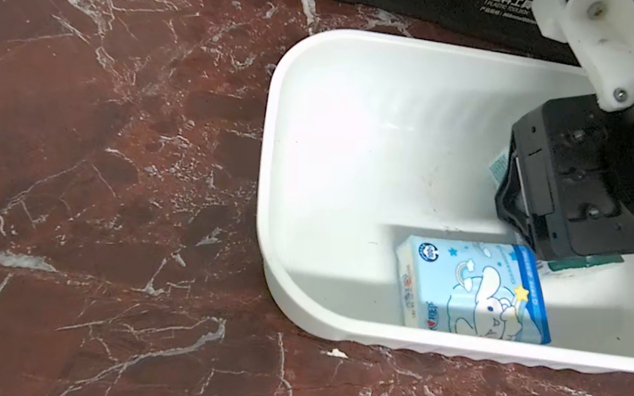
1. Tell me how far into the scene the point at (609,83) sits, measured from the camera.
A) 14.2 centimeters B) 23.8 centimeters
B)
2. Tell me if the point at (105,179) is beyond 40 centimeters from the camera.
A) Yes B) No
B)
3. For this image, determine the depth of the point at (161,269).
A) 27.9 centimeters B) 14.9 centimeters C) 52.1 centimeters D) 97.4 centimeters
A)
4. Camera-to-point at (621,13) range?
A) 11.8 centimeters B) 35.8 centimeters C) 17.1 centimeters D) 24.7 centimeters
D)
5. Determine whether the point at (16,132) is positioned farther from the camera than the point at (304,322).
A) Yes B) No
A)
